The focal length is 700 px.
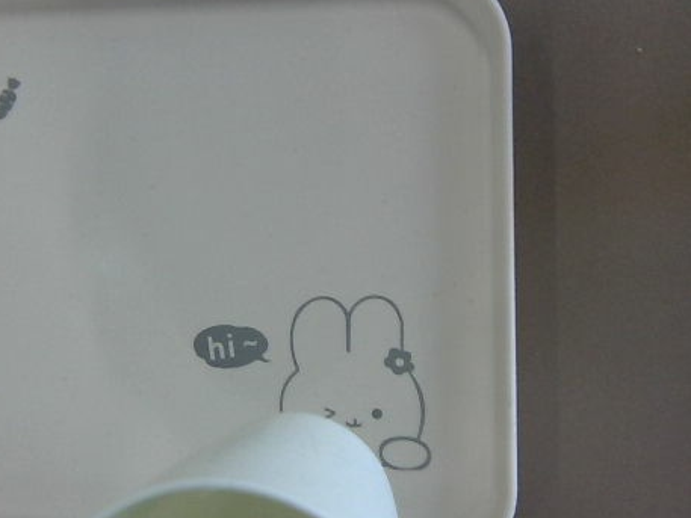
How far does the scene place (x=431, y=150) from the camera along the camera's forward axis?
0.257 meters

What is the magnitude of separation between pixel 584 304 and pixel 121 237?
175 millimetres

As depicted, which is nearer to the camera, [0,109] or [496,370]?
[496,370]

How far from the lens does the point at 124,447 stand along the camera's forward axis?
0.270m

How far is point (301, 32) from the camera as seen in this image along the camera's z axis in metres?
0.262

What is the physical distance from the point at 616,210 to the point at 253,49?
0.147 m

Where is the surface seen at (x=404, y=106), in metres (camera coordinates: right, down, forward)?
(0.022, -0.057, 0.257)

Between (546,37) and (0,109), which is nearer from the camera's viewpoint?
(546,37)

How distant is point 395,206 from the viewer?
0.258 meters

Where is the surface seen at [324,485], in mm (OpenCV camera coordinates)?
(-6, 61, 192)

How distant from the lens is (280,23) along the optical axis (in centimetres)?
26.3

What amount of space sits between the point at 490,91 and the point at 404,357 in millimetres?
102

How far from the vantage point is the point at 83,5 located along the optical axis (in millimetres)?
270

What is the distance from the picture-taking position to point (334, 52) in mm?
260

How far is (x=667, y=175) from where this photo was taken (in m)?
0.249

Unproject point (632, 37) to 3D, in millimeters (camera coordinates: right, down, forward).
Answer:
(104, -81, 250)

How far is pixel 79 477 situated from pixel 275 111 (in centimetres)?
16.0

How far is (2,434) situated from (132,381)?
2.24 inches

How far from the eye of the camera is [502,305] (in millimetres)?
251

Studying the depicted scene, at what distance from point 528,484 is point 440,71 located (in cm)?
15.3
